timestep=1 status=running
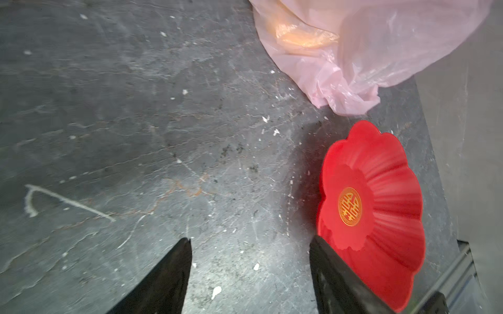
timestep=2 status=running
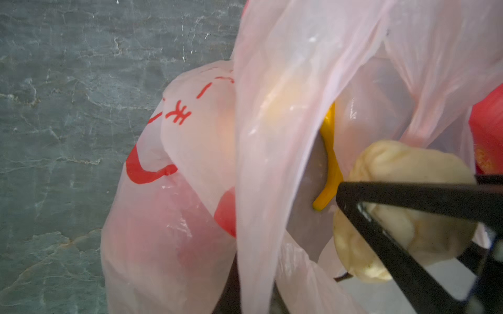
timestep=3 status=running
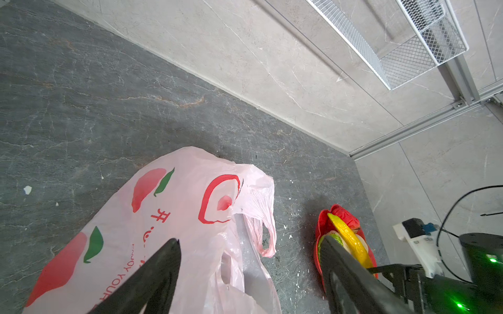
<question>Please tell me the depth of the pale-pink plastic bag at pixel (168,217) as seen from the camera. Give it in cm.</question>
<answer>17.8 cm</answer>
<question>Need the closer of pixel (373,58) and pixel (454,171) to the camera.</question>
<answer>pixel (373,58)</answer>
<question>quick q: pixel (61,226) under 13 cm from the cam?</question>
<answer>no</answer>
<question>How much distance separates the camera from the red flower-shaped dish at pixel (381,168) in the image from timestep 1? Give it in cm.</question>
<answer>32.7 cm</answer>
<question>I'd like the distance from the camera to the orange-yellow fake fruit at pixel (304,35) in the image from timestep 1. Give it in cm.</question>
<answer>27.6 cm</answer>
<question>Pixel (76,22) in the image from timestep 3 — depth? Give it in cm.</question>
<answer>34.4 cm</answer>
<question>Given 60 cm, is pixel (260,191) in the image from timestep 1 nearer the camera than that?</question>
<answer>yes</answer>
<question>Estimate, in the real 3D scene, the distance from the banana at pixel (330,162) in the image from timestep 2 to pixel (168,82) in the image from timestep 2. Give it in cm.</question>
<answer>21.2 cm</answer>
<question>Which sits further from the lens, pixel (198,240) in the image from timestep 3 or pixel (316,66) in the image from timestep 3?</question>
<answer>pixel (316,66) in the image from timestep 3</answer>
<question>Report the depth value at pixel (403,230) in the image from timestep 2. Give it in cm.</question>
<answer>8.7 cm</answer>
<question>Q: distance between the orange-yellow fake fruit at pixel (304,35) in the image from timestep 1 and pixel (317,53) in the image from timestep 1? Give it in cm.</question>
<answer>3.9 cm</answer>
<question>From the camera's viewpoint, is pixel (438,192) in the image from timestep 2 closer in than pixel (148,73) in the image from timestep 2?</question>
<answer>yes</answer>
